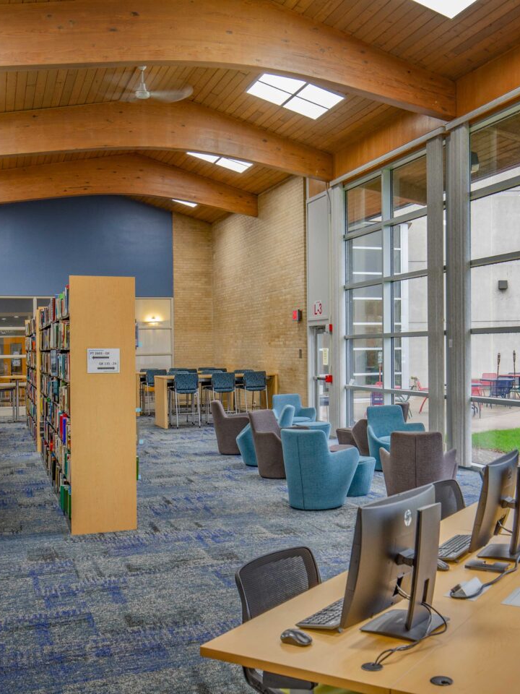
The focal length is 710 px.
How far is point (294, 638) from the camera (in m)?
2.111
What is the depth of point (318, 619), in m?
2.246
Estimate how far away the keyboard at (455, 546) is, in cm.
305.1
